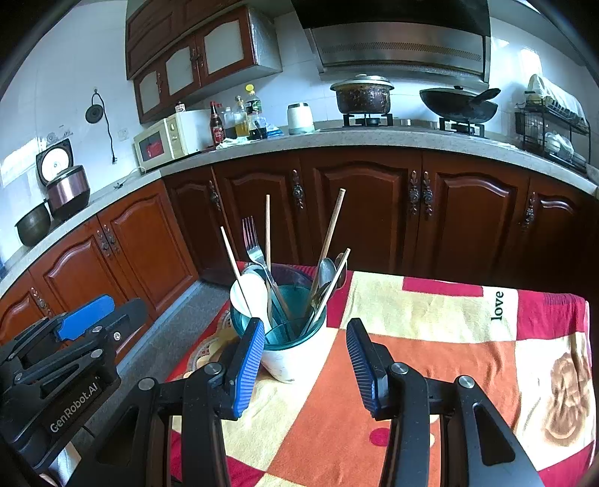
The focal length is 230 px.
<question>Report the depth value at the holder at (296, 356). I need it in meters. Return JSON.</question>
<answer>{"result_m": 0.258}</answer>
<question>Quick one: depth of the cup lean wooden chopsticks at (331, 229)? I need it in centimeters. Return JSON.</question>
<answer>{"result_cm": 25.3}</answer>
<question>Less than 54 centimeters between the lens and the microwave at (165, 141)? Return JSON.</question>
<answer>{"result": false}</answer>
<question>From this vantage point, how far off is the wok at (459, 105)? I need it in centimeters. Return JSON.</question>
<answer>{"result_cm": 51.8}</answer>
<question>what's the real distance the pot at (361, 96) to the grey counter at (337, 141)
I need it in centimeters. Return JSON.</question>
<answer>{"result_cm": 25.8}</answer>
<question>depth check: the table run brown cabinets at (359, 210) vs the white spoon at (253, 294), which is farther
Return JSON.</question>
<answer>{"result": "table run brown cabinets"}</answer>
